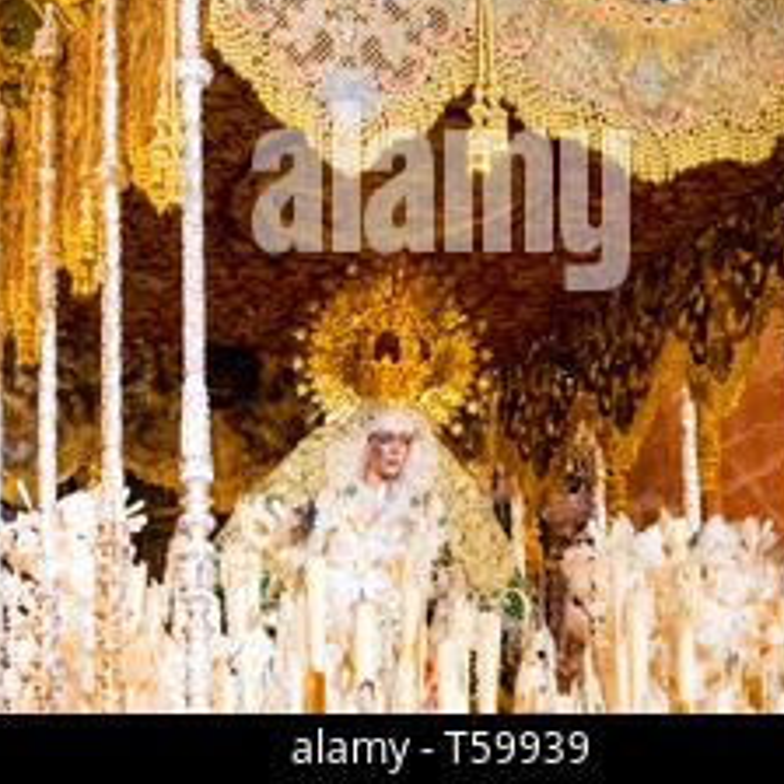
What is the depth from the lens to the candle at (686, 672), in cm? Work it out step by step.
Opposite edges: (683, 620), (688, 712)
Actual size parallel to the image plane ≈ 29.2 cm
Size in the image = √((688 - 683)² + (712 - 620)²) = 92 px
Focal length ≈ 2570 px
Distance = focal length · actual size / size in the image = 2570 · 29.2 / 92 = 815.7 cm
